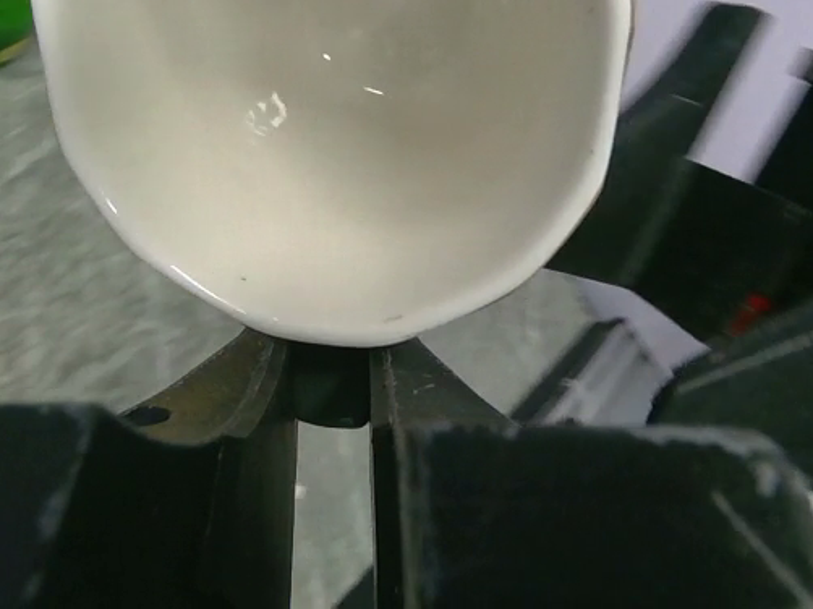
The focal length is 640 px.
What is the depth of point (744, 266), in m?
0.187
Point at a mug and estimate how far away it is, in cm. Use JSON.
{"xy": [334, 51], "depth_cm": 10.8}
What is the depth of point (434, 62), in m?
0.103
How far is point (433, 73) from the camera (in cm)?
10.4
